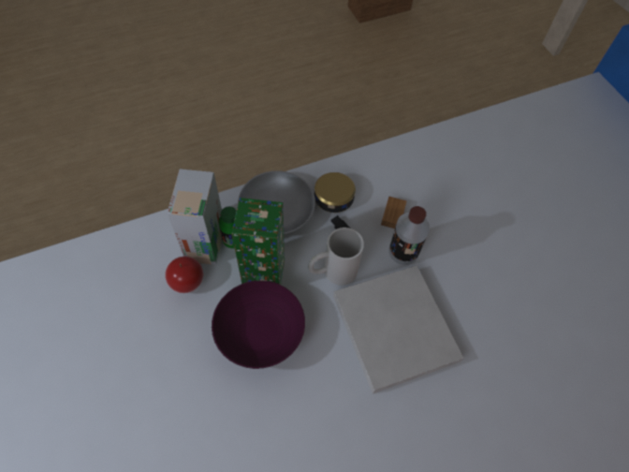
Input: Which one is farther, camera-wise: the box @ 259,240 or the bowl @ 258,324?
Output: the bowl
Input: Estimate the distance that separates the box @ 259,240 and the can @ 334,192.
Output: 0.292m
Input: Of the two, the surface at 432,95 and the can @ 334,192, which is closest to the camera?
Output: the can @ 334,192
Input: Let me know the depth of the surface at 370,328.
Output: 0.948m
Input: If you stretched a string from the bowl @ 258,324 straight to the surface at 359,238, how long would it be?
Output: 0.242m
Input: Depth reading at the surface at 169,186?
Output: 2.123m
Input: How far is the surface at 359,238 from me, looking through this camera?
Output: 0.950m
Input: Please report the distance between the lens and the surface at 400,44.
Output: 2.600m
